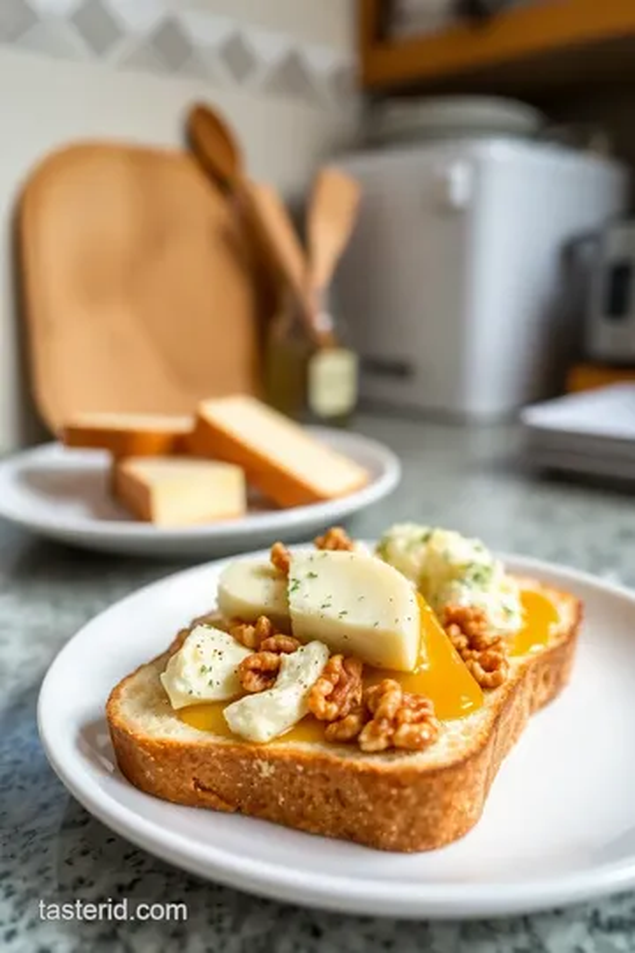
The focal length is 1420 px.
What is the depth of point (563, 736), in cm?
64.2
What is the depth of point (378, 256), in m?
1.21
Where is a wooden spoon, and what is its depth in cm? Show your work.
Pixel: (253, 203)
Endpoints: (194, 106), (320, 337)
Apparent size = √((320 - 194)² + (337 - 106)²) = 263 px
Physical size ≈ 21.4 cm
Depth = focal length × physical size / apparent size = 1420 × 21.4 / 263 = 115.5 cm
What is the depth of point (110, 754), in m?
0.62
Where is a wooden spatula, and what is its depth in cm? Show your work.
Pixel: (286, 253)
Endpoints: (256, 182), (323, 345)
Apparent size = √((323 - 256)² + (345 - 182)²) = 176 px
Physical size ≈ 14.2 cm
Depth = focal length × physical size / apparent size = 1420 × 14.2 / 176 = 114.6 cm
